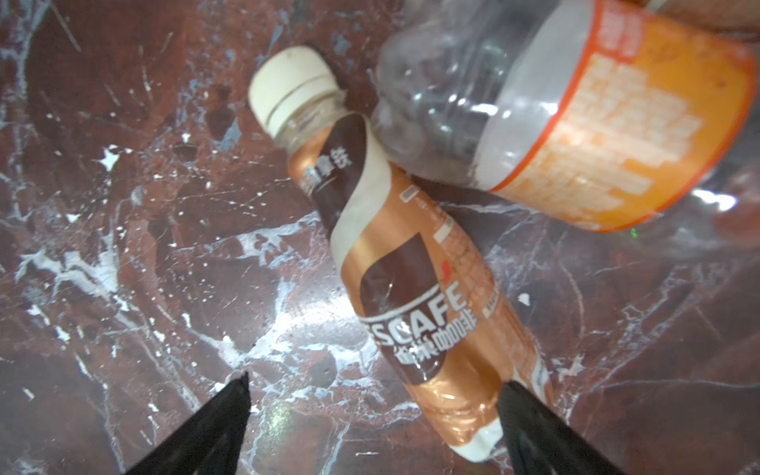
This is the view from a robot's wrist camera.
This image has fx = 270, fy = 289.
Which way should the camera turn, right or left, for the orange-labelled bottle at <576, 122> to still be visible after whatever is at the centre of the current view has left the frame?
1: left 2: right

2: right

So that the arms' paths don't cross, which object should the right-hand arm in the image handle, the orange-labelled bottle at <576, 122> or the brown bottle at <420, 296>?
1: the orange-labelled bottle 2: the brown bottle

1: the orange-labelled bottle

